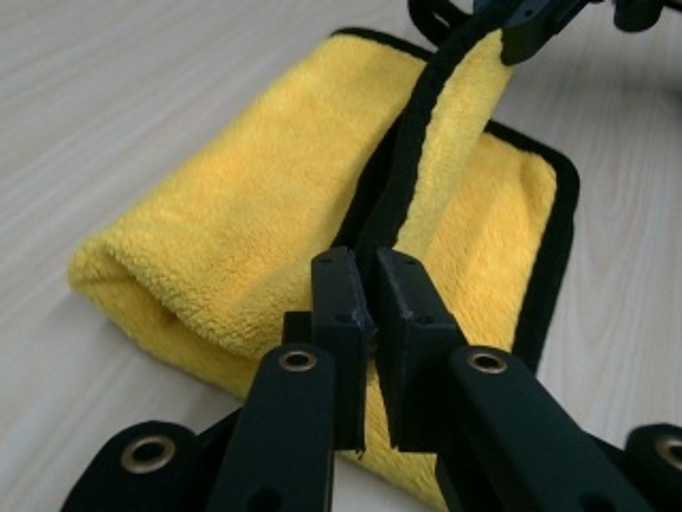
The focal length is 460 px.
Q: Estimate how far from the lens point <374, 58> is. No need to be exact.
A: 24 centimeters.
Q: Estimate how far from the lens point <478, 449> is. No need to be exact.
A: 6 centimeters.
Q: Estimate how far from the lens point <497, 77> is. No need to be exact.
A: 20 centimeters.
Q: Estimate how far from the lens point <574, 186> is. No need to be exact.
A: 24 centimeters.
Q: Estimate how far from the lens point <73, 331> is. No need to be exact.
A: 16 centimeters.
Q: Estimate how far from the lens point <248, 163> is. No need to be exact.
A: 19 centimeters.
